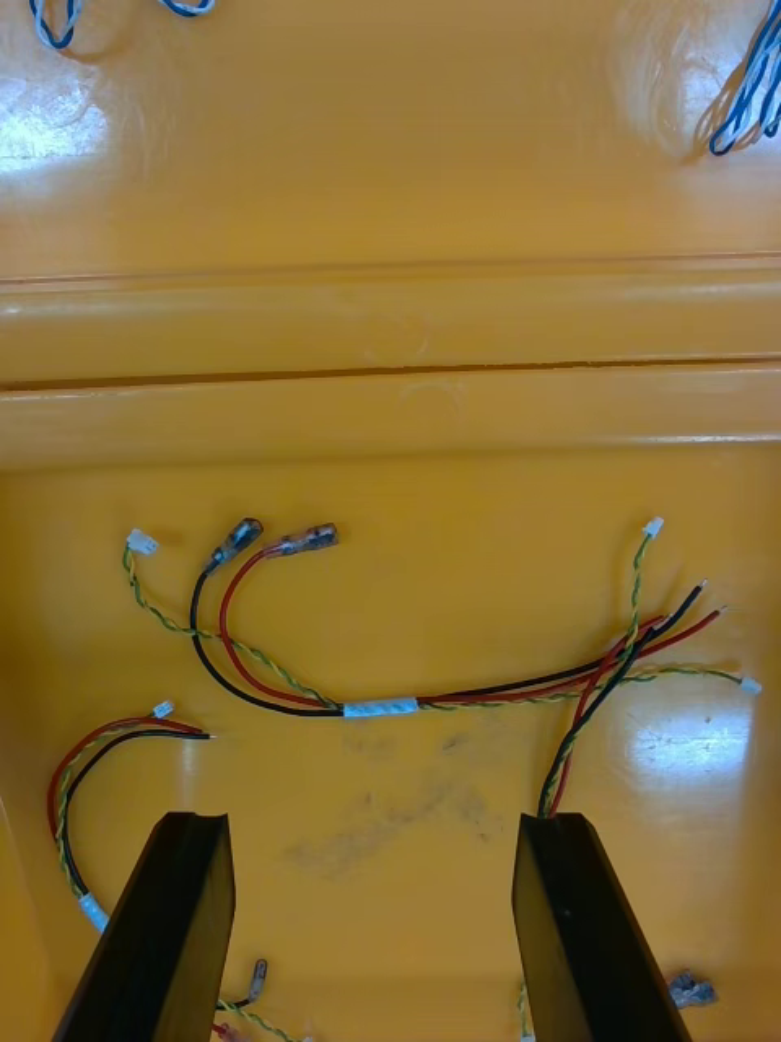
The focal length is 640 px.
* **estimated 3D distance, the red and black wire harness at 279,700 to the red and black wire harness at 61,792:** 8.8 cm
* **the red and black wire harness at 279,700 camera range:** 20.9 cm
